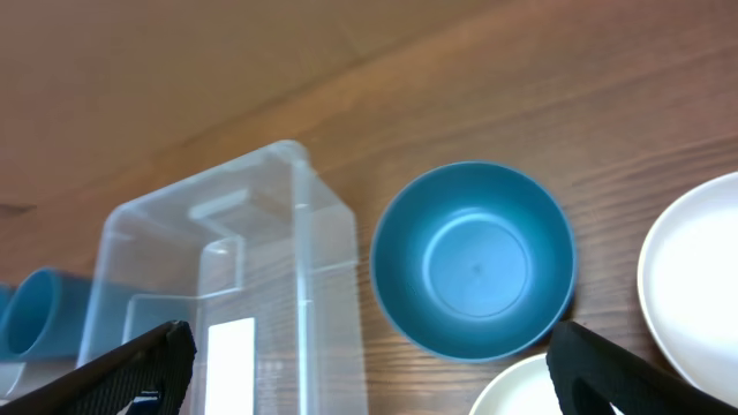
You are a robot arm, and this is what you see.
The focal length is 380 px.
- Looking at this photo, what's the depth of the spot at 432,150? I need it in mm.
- 433 mm
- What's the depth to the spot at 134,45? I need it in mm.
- 488 mm
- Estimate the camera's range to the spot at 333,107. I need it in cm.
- 52.8 cm
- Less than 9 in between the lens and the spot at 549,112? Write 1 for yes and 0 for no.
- 0
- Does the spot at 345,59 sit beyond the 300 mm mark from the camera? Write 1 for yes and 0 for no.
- 1
